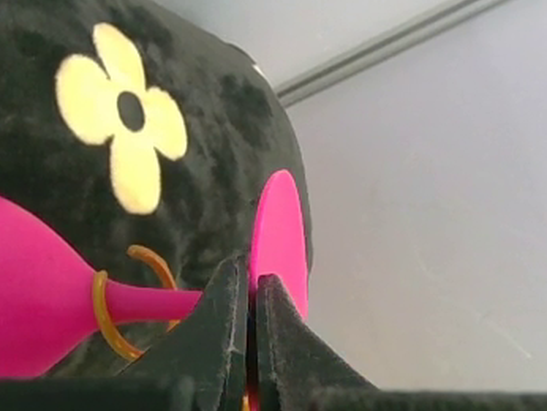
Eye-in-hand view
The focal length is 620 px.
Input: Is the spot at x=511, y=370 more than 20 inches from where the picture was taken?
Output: Yes.
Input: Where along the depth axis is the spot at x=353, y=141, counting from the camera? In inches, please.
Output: 36.9
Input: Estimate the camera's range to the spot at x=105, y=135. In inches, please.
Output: 13.2
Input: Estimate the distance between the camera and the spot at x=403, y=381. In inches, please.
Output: 35.0
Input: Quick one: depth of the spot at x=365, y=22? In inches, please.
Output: 33.3
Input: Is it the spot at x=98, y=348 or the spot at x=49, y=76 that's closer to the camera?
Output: spot at x=49, y=76
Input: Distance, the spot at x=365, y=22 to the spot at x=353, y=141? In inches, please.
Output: 7.0
